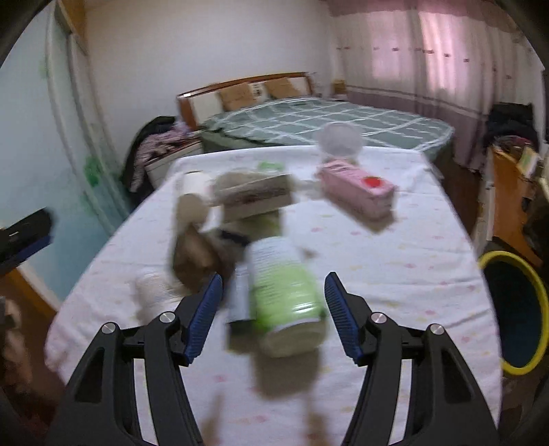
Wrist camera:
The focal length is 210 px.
From where this photo was taken, how far away is pixel (288, 110)? -> About 211 cm.
Estimate the camera's range to pixel (236, 359). -> About 16 cm.
hey which is further back, pixel (108, 216) or pixel (326, 207) -> Pixel (108, 216).
How much distance separates the camera from pixel (311, 135)? -> About 121 cm.
So how far away from us is pixel (250, 70) in this picture? -> About 218 cm.
distance from pixel (326, 207) to pixel (108, 216)? -> About 146 cm.
Judging from the image, how far is pixel (288, 110) from pixel (236, 359)? -> About 240 cm.
